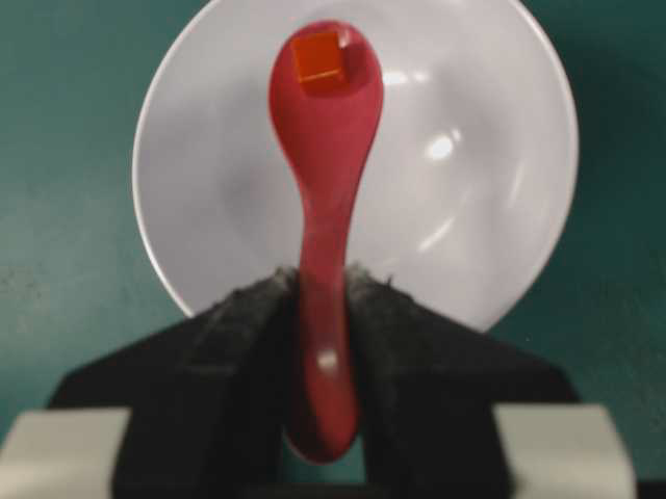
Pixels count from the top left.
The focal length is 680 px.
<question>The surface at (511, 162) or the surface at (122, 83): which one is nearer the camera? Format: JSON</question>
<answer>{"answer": "surface at (511, 162)"}</answer>
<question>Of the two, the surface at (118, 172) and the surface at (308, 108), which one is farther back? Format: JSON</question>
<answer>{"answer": "surface at (118, 172)"}</answer>
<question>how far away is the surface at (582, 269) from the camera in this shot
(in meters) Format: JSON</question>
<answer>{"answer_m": 0.268}</answer>
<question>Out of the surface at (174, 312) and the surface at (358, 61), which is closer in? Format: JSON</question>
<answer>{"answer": "surface at (358, 61)"}</answer>
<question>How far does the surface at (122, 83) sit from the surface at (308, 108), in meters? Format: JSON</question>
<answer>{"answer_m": 0.189}</answer>
